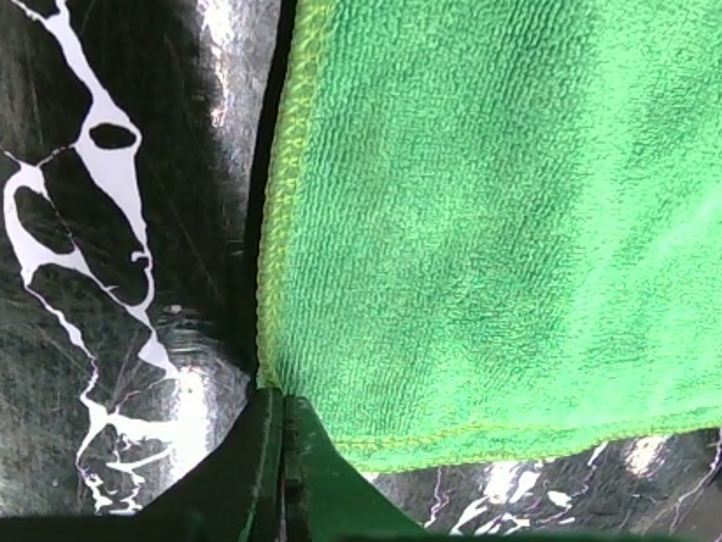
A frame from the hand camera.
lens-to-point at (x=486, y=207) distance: 140 mm
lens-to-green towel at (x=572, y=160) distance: 140 mm
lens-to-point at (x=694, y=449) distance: 240 mm
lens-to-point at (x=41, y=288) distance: 122 mm
